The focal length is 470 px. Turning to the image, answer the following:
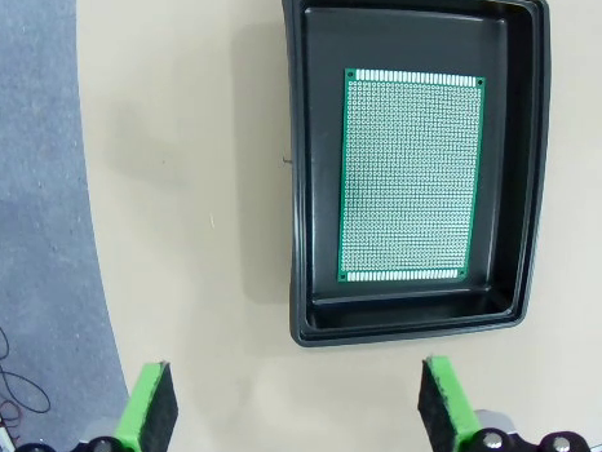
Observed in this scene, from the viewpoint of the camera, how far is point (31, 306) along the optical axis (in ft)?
3.850

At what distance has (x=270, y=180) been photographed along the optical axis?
249 mm

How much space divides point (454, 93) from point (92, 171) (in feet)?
0.666

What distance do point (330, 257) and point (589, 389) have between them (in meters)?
0.261

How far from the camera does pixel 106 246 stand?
25.2 centimetres

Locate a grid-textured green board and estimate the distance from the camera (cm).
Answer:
[412,176], 25.3 cm

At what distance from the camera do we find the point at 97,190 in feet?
0.795

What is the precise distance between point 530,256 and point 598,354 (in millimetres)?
154

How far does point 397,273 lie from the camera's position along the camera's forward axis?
0.885 feet

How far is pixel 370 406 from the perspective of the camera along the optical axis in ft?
0.990

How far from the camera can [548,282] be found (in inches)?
11.17

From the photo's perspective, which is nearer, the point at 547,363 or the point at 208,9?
the point at 208,9

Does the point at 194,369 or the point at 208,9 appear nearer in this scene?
the point at 208,9

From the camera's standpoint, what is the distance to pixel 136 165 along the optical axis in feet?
0.786

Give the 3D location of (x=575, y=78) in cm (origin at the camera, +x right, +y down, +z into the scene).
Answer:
(16.9, -9.1, 24.2)

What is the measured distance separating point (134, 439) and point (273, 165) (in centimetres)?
17.2

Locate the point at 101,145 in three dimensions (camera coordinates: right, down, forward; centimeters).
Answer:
(-10.8, -4.4, 23.5)

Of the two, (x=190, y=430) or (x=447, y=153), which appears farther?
(x=190, y=430)

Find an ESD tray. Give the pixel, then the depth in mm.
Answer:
(300, 171), 214 mm
